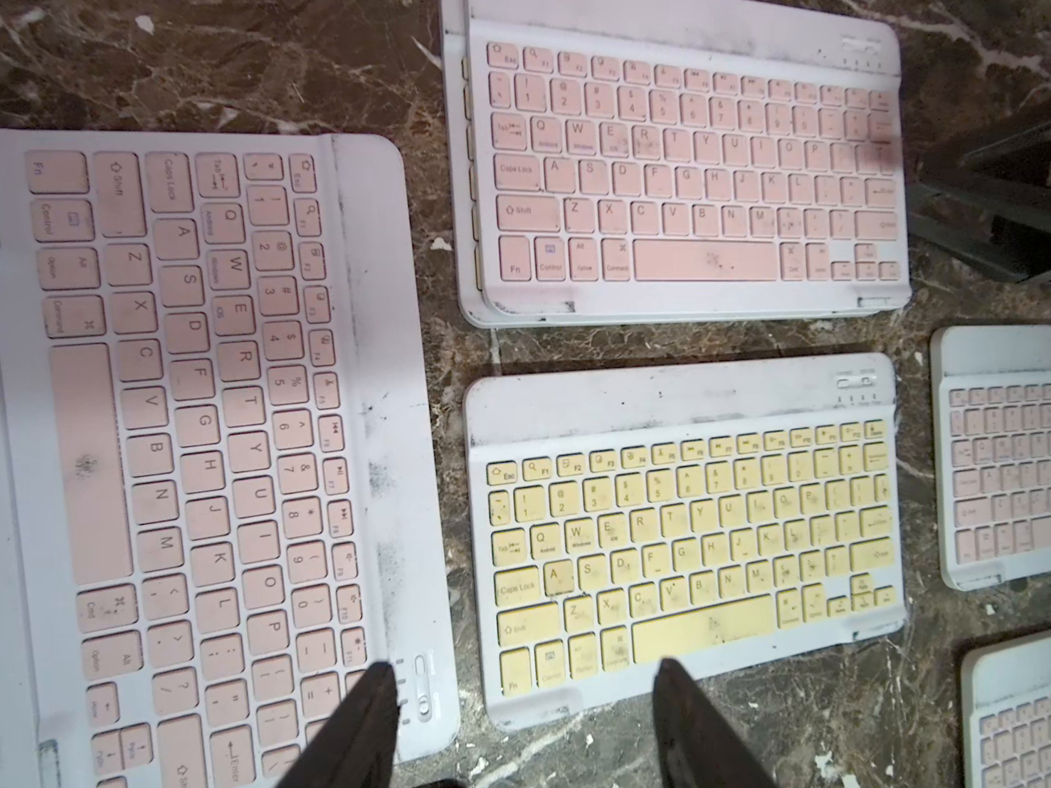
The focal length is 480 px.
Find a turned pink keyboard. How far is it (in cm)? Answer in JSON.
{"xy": [667, 173], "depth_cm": 22.9}
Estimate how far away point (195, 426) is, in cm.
18.5
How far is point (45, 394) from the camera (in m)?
0.174
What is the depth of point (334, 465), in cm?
19.8
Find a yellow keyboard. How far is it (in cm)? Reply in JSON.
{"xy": [705, 538], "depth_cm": 24.8}
